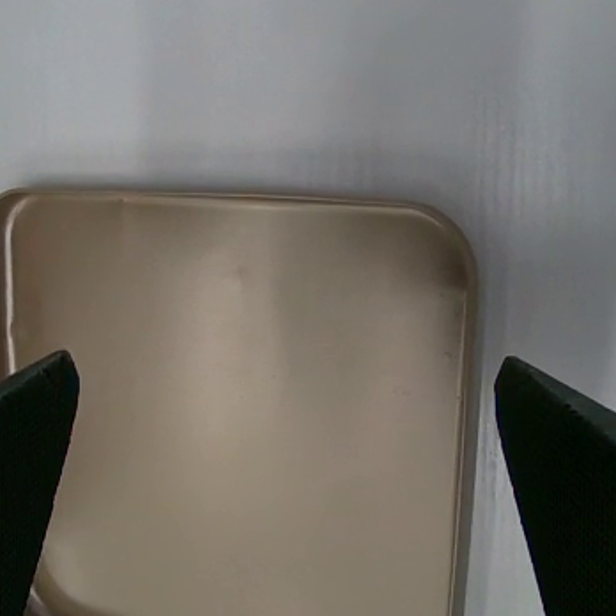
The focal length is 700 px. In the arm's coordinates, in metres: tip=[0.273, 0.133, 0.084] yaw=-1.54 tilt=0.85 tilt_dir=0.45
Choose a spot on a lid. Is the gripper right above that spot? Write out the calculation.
Lid: at (255, 547)
Spot straight below the gripper: (385, 322)
Offset right in the picture ≈ -0.047 m
Offset up in the picture ≈ -0.086 m
Picture right, in the arm's axes = (cos(yaw), sin(yaw)) = (cos(-1.54), sin(-1.54)) = (0.031, -1.000)
Picture up, in the arm's axes = (-sin(yaw), cos(yaw)) = (1.000, 0.031)
Move = offset right × picture right + offset up × picture up = -0.047 × (0.031, -1.000) + (-0.086) × (1.000, 0.031) = (-0.087, 0.044) m
New position = tip + move = (0.273, 0.133) + (-0.087, 0.044) = (0.186, 0.177) m
Distance to move = √((-0.087)² + 0.044²) = 0.097 m
Lined up (within 0.02 m)? 0.097 ≥ 0.02, so no
